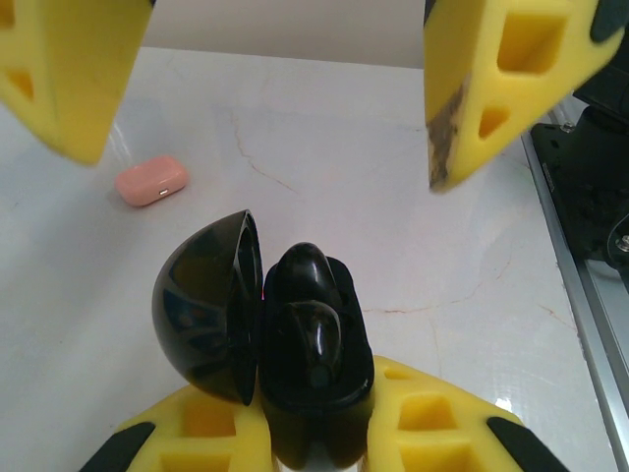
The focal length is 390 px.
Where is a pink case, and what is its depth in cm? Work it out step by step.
Pixel: (158, 177)
Edge pixels: (120, 194), (183, 166)
Size in pixels = sqrt((183 - 120)**2 + (194 - 166)**2) = 69 px
True size ~ 5.9 cm
Distance from the camera = focal length * true size / size in pixels = 390 * 5.9 / 69 = 33.3 cm
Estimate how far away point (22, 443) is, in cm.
20.2
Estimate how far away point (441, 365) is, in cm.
23.3
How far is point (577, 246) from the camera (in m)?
0.296
